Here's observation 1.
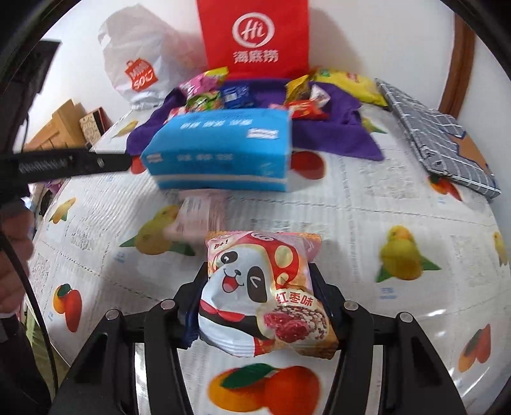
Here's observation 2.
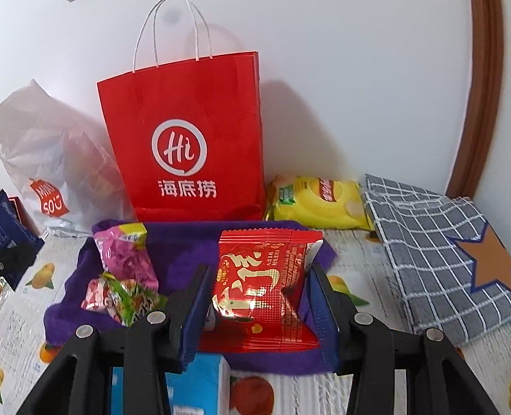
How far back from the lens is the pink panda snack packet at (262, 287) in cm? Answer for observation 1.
7.4
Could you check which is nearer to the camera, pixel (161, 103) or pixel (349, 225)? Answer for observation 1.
pixel (349, 225)
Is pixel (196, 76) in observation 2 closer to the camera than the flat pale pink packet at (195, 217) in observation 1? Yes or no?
No.
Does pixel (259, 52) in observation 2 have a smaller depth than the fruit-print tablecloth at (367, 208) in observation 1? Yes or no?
No.
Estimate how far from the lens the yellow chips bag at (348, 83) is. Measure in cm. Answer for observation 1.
33.3
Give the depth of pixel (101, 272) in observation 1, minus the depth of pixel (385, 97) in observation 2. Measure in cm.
-22.6
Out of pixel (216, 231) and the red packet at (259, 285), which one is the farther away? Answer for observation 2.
pixel (216, 231)
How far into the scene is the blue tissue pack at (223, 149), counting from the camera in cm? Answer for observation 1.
16.4
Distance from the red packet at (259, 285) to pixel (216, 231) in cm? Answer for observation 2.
28.7
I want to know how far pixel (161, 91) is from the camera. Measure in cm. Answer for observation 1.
36.6
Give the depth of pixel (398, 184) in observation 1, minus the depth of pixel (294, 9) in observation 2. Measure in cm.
-10.4
